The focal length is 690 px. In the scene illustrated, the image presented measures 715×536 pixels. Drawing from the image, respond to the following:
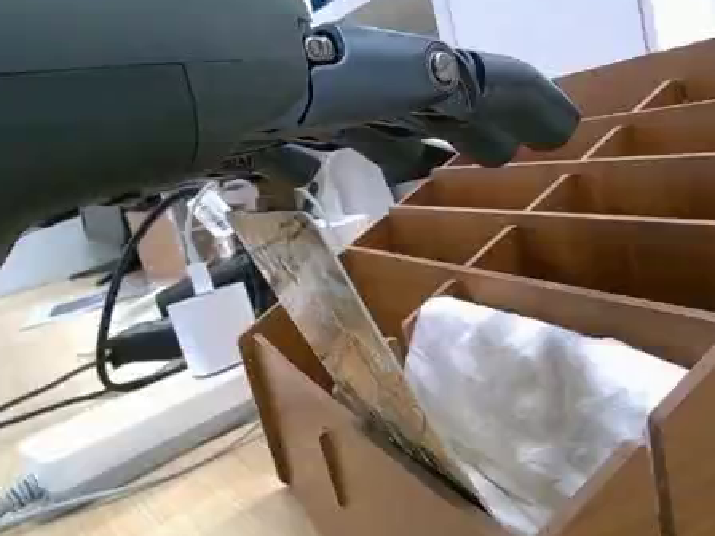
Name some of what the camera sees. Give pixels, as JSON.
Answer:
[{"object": "card", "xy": [334, 331]}]

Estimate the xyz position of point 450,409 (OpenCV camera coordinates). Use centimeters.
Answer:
(2.4, 3.6, 17.4)

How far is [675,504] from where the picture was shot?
0.11m

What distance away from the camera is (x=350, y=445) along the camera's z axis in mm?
170

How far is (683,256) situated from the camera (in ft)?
0.48

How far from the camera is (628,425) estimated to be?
0.376ft

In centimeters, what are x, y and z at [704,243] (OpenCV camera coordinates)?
(7.3, -0.5, 14.0)

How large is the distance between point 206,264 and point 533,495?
1.010 ft

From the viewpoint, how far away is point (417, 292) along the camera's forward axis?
22.9cm

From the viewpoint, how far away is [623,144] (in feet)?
0.70

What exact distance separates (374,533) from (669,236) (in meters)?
0.10

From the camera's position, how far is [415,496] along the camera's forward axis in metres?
0.13

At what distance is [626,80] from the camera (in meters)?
0.24
